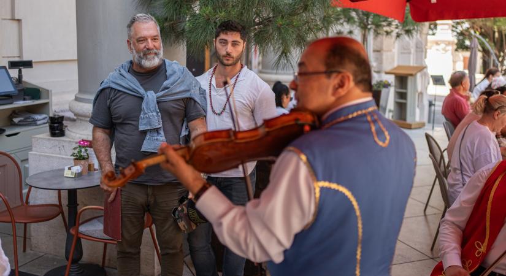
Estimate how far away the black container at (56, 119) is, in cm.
510.9
